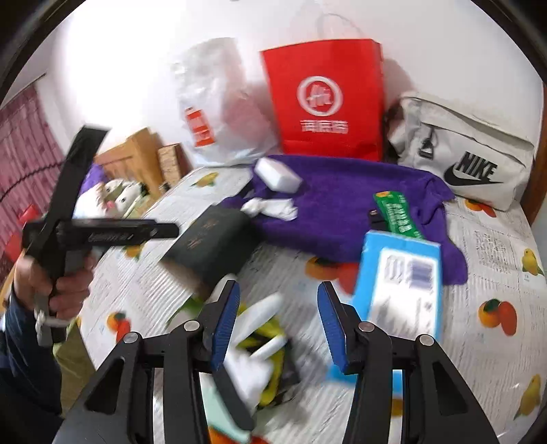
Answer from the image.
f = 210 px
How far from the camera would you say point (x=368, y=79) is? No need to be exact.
Maybe 27cm.

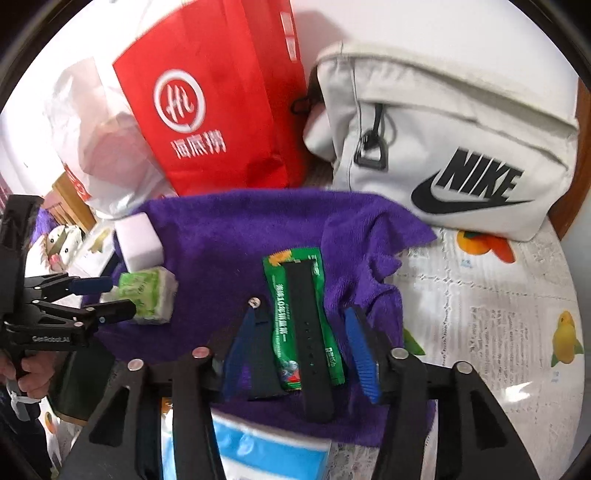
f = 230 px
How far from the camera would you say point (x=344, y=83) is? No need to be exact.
Maybe 17cm.

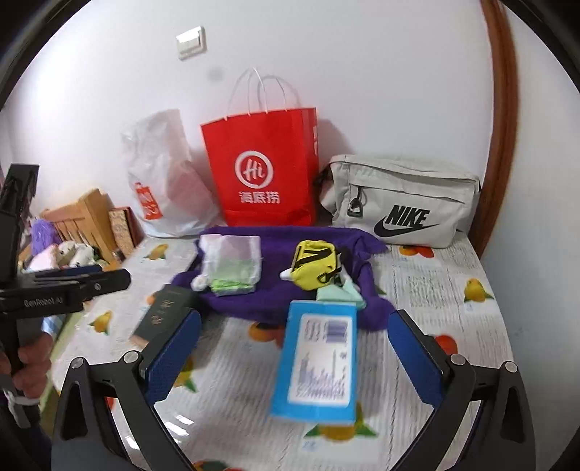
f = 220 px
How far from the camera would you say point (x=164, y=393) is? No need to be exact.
Maybe 6cm.

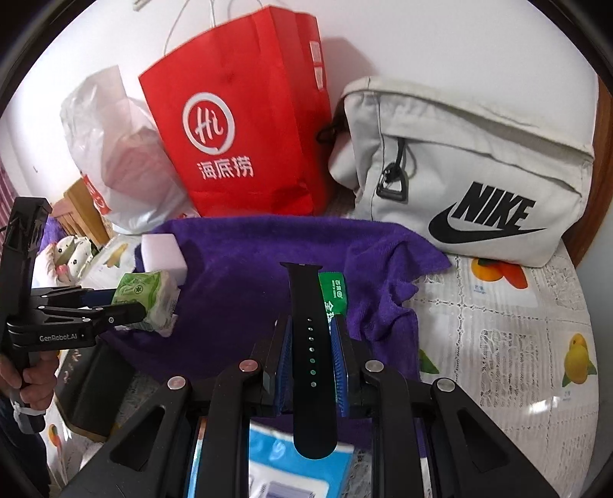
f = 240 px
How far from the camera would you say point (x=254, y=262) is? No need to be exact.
Maybe 27cm.

